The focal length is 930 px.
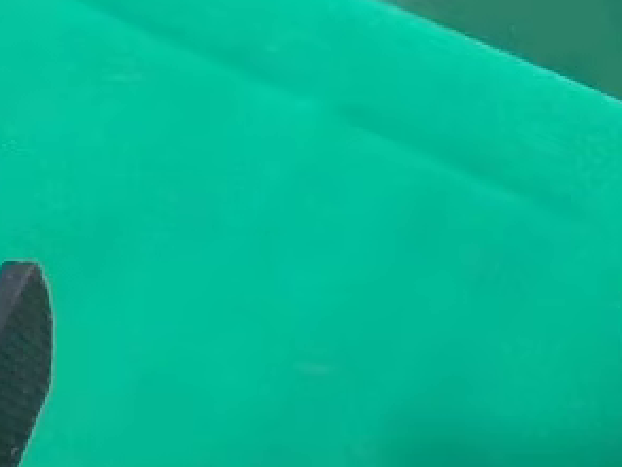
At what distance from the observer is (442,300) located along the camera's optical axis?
446 millimetres

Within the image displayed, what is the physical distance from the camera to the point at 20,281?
136 mm

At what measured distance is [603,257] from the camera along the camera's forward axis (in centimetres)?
43.4

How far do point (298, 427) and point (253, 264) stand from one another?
0.090 m

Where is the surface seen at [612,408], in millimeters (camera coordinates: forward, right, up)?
(407, 131, -76)

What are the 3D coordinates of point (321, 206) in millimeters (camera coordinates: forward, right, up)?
(484, 5, 14)

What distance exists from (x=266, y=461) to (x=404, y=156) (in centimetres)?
16.9

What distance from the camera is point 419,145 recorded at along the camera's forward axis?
48.2cm

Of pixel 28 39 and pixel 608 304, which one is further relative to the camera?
pixel 28 39

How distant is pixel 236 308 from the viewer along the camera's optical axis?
0.473m

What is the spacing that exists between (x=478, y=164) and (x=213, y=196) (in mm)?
143

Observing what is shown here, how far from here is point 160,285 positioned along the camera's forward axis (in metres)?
0.491

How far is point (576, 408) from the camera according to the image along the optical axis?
411 mm

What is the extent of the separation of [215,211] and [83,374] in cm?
11.1

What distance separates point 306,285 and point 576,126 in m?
0.156

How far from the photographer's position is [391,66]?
1.663 ft

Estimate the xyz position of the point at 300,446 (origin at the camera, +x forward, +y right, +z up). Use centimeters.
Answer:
(43.7, -0.5, -10.1)

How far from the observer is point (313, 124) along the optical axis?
505mm

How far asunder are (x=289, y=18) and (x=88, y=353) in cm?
22.2
